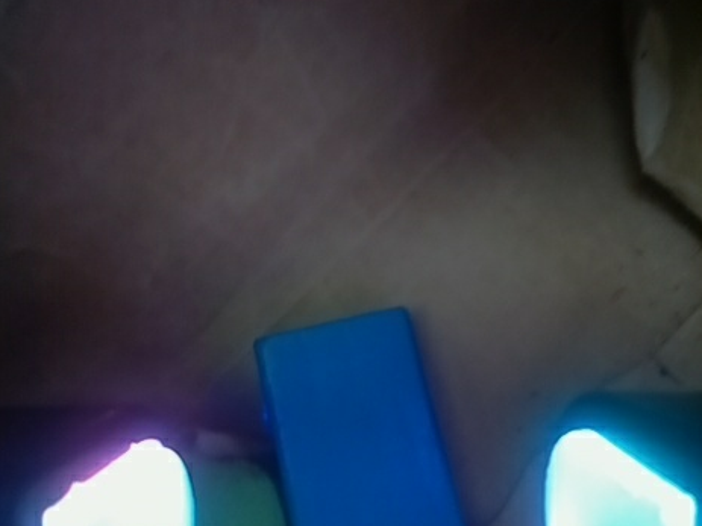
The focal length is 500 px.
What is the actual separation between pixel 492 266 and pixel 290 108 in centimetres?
5.7

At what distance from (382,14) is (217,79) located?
39 mm

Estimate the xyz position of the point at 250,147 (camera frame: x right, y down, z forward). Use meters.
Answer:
(-0.022, -0.025, 0.110)

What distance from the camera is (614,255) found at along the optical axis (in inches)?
4.42

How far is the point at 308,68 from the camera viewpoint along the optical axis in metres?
0.110

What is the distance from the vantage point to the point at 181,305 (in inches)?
4.32

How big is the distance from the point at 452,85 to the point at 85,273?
92 mm

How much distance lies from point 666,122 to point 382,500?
0.305 feet

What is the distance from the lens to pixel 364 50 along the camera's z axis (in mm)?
111

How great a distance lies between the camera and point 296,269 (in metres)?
0.111

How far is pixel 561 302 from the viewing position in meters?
0.112

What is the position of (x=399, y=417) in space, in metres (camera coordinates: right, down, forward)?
(0.009, 0.029, 0.093)

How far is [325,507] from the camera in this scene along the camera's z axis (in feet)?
0.296

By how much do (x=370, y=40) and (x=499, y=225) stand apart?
51mm

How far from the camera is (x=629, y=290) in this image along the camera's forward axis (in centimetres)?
11.1

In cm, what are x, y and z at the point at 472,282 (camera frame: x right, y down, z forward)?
(2.7, 0.4, 11.3)

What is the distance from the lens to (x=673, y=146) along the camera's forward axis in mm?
103

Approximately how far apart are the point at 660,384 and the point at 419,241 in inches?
2.46
